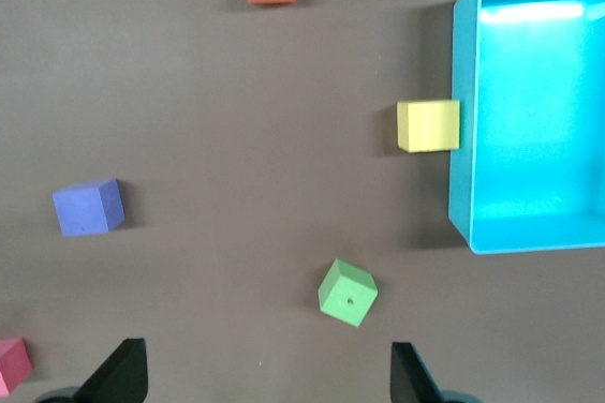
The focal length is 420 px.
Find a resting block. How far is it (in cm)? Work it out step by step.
Position in the image: (348, 292)
Edge pixels: (335, 316), (359, 268)
Size in the image = sqrt((359 - 335)^2 + (316 - 268)^2) = 54 px
Real size: about 7.8 cm
Depth = focal length * real size / size in the image = 420 * 7.8 / 54 = 60.7 cm
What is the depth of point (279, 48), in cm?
54.5
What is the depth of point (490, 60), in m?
0.55
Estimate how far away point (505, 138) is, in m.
0.58
